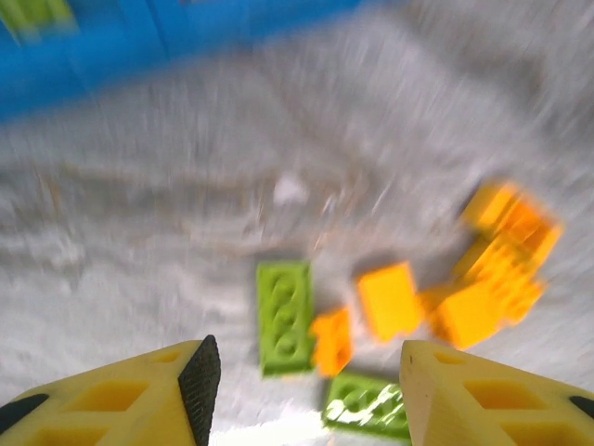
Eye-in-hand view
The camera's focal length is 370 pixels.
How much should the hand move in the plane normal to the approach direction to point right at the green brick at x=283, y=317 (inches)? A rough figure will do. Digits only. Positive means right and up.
(-1, -3)
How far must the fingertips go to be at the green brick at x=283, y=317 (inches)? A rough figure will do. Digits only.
5
